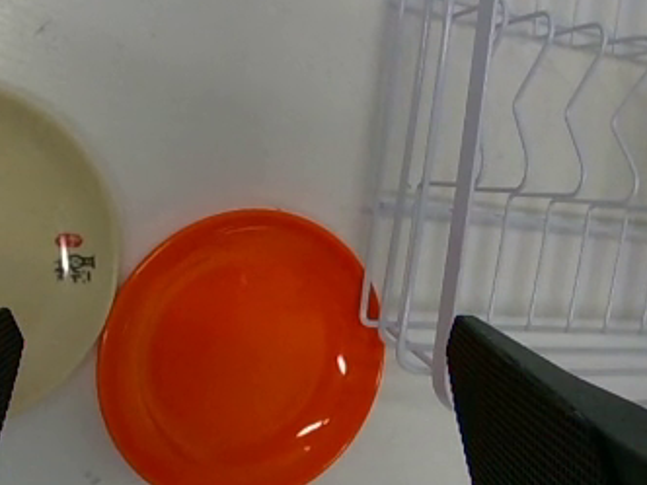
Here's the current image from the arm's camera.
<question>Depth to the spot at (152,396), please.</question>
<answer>14.1 inches</answer>
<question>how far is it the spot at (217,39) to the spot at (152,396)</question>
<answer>6.8 inches</answer>
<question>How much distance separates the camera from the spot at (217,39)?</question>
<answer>14.0 inches</answer>
